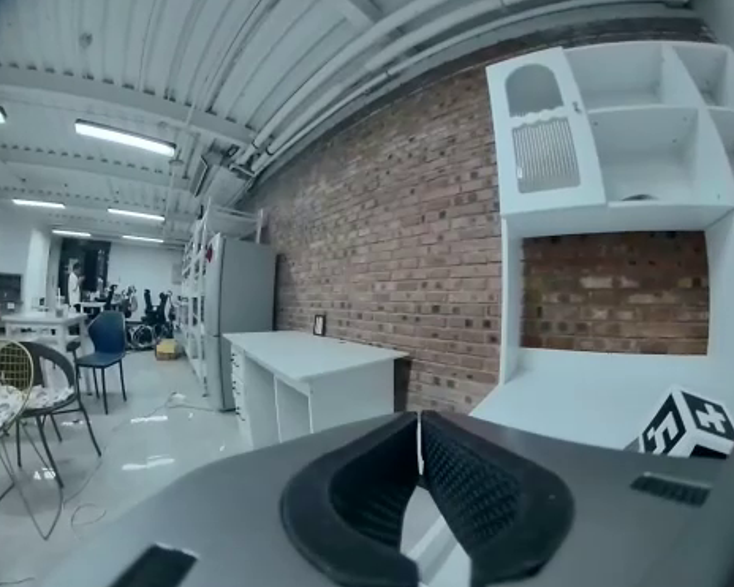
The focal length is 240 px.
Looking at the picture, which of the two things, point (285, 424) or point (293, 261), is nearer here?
point (285, 424)

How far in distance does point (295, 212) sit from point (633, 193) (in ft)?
8.100

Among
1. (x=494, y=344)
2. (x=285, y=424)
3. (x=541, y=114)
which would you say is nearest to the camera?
(x=541, y=114)

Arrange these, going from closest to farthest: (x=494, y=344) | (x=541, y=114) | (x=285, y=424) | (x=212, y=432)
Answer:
1. (x=541, y=114)
2. (x=494, y=344)
3. (x=285, y=424)
4. (x=212, y=432)

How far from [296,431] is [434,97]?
2.055 m

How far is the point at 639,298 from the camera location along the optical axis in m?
0.508

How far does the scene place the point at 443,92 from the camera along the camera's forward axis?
1174 millimetres

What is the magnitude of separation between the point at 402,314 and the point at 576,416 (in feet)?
3.252

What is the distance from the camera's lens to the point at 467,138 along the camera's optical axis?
1.056 m

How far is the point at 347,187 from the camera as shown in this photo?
1735mm

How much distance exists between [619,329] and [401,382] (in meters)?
1.079

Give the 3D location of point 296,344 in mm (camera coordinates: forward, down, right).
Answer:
(1458, 304, -434)

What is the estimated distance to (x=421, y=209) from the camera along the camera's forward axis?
1.242 meters

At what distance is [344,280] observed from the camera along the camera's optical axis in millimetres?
1677

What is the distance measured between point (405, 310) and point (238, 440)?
155.2 centimetres

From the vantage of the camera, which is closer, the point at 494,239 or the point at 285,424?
the point at 494,239

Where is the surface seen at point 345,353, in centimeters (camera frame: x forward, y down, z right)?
(119.4, 30.0, -11.2)

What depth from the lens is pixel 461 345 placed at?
3.406ft

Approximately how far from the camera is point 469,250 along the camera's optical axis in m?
1.037

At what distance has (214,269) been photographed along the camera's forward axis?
2044mm

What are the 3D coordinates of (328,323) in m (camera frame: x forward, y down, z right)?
(1.784, 0.220, -0.289)

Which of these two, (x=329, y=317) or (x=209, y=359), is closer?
(x=329, y=317)

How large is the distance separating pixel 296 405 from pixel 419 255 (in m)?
0.983
